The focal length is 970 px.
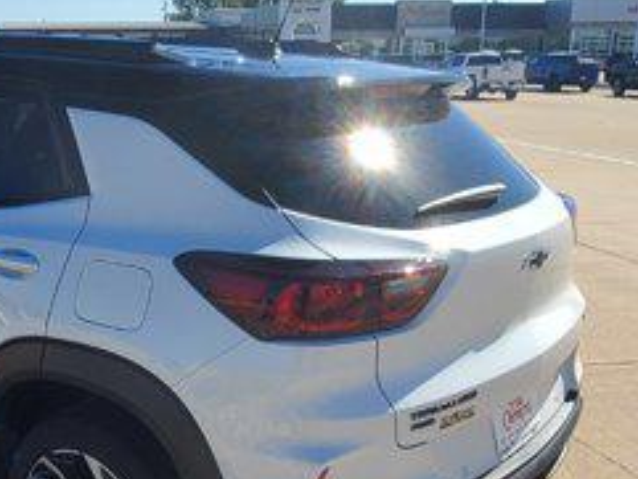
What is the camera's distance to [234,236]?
2323mm

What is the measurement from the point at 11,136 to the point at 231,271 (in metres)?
1.02

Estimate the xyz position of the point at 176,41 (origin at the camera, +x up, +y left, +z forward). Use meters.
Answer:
(0.69, 0.50, 3.39)

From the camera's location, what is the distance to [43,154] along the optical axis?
2750mm

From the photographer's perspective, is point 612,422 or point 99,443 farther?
point 612,422

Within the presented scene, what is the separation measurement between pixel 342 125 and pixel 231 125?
324mm

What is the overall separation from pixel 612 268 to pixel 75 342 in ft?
19.9

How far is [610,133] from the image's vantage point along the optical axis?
21574 mm

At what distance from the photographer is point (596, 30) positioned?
79.9 m

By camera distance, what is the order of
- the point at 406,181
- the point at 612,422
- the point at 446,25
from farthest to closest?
the point at 446,25, the point at 612,422, the point at 406,181

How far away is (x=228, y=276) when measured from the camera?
2.28m

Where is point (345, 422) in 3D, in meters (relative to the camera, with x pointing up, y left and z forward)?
(-0.42, -0.06, 2.25)

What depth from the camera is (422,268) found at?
238 centimetres

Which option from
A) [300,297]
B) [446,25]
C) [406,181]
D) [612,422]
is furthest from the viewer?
[446,25]

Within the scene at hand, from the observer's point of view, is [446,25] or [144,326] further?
[446,25]

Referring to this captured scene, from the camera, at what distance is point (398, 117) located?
2890 mm

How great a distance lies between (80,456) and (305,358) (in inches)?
31.0

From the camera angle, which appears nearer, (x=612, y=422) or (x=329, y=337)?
(x=329, y=337)

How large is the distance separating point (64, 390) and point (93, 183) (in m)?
0.59

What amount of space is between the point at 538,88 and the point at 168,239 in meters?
51.9

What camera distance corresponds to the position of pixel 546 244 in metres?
2.93

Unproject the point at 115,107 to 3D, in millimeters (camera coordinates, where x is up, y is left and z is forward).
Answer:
(365, 562, 2632)

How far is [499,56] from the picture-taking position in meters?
42.5
